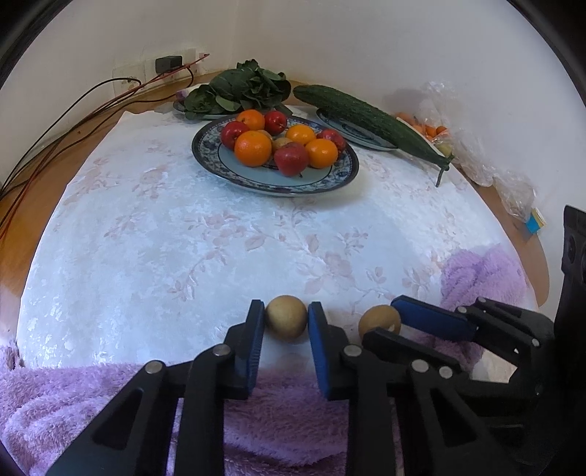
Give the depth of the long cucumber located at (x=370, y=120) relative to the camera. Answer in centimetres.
About 27 centimetres.
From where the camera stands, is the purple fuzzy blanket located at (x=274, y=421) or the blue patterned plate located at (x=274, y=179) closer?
The purple fuzzy blanket is the nearer one.
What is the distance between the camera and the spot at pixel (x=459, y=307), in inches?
I'd estimate 4 inches.
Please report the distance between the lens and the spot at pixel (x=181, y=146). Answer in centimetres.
About 22 centimetres from the camera.
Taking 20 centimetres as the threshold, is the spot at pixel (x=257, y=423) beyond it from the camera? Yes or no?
no
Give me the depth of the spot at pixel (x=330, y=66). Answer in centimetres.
Estimated at 46 centimetres.
